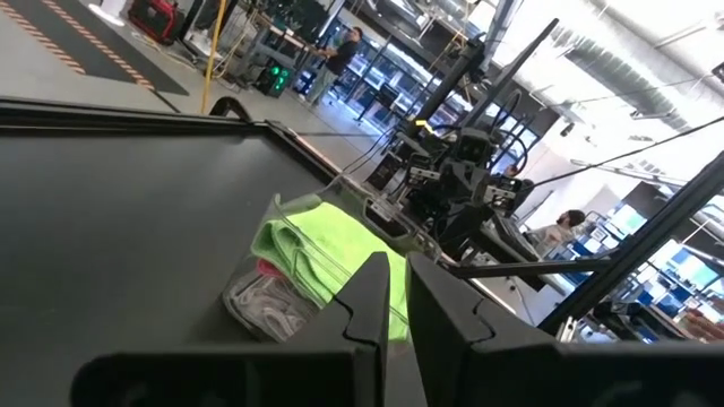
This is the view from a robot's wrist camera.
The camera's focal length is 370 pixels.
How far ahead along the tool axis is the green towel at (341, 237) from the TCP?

Roughly 20.1 centimetres

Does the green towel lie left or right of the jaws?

Left

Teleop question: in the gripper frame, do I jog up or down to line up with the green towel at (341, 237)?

Down

